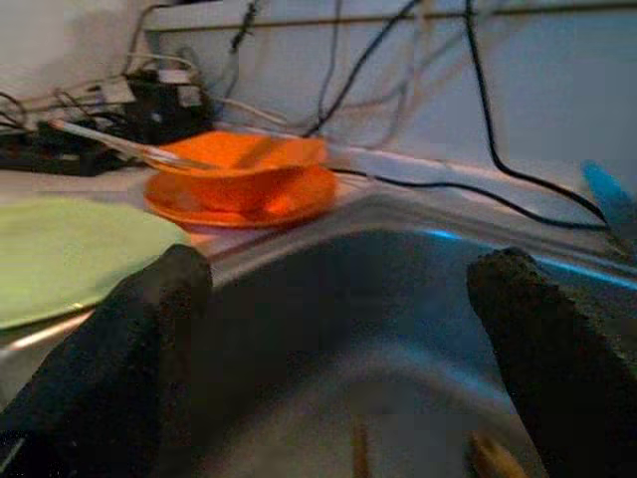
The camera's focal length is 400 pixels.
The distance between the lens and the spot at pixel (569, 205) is 404 mm.
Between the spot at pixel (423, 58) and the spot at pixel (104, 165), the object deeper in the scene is the spot at pixel (104, 165).
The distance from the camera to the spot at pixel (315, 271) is 391 mm.
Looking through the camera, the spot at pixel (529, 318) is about 77 mm away.
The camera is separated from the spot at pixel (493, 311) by 89 mm.
